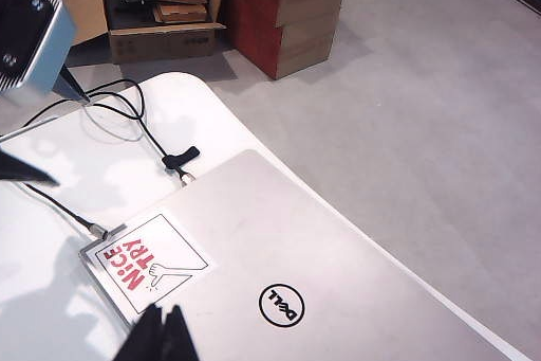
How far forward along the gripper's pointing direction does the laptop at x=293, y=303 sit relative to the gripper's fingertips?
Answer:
Ignoring sideways offset, the laptop at x=293, y=303 is ahead of the fingertips along the gripper's axis by 9.0 inches.
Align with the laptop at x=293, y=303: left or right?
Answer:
Compared with the jaws, the laptop at x=293, y=303 is off to the right.
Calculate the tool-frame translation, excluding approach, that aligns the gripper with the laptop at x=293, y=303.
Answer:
The sideways and vertical offset from the gripper's axis to the laptop at x=293, y=303 is 3.0 inches to the right and 10.5 inches down.
